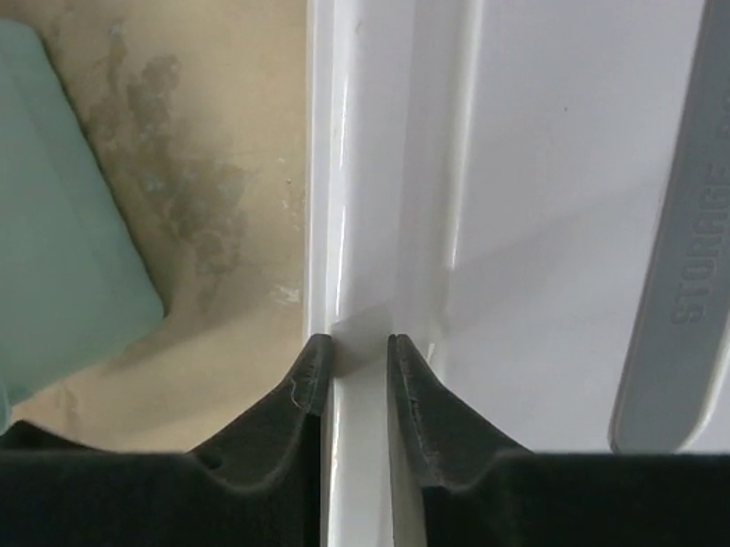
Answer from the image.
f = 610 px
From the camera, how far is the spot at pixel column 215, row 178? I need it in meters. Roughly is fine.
The camera is 0.39 meters from the spot at pixel column 215, row 178.
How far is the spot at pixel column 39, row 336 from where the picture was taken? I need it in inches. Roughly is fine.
It's 14 inches away.
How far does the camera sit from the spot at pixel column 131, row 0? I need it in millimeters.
Close to 386 millimeters.
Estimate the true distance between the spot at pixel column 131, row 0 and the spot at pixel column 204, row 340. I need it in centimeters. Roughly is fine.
Straight line: 23 centimeters.
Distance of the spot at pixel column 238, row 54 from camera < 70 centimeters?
yes
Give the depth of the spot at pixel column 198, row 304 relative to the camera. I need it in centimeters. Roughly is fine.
43 centimeters, roughly.
